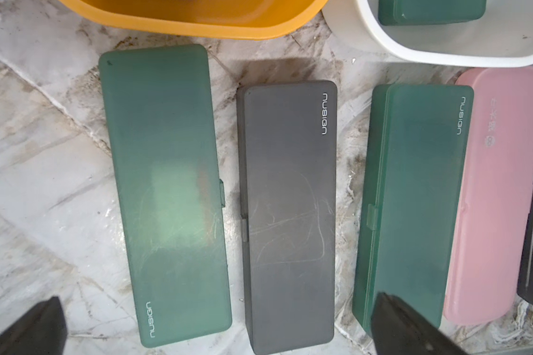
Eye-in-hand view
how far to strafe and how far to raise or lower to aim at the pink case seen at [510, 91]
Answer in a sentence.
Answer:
The gripper is lined up with the pink case seen at [510, 91] once it moves 23.0 cm to the right and 0.2 cm up.
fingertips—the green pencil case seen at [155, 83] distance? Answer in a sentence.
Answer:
The gap from the gripper tips to the green pencil case seen at [155, 83] is around 13.8 cm.
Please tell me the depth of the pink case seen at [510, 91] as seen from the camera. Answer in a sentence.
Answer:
The pink case seen at [510, 91] lies at roughly 25.2 cm from the camera.
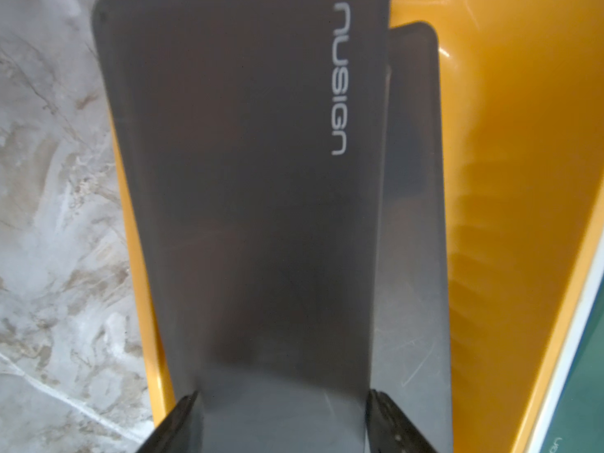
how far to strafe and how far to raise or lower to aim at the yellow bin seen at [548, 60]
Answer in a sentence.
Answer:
The gripper is lined up with the yellow bin seen at [548, 60] once it moves 9.6 cm to the right and 10.1 cm up.
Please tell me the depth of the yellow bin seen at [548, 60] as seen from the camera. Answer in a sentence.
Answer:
The yellow bin seen at [548, 60] lies at roughly 10.1 cm from the camera.
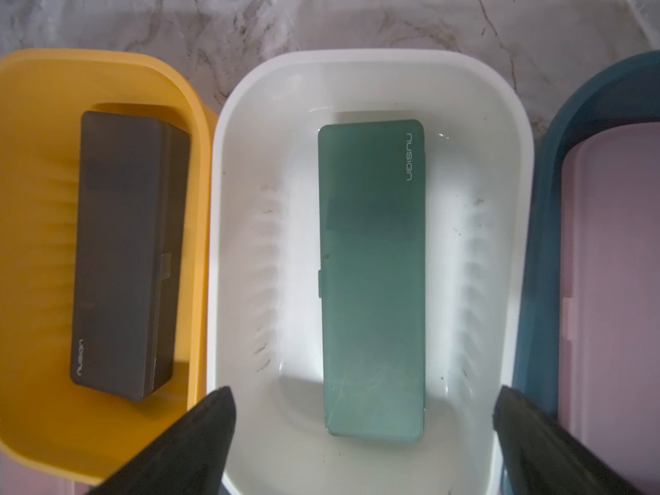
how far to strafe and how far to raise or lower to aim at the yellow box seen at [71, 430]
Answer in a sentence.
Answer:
The gripper is lined up with the yellow box seen at [71, 430] once it moves 20.1 cm to the left and 10.0 cm down.
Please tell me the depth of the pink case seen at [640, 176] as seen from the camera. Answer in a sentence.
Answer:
The pink case seen at [640, 176] lies at roughly 15.9 cm from the camera.
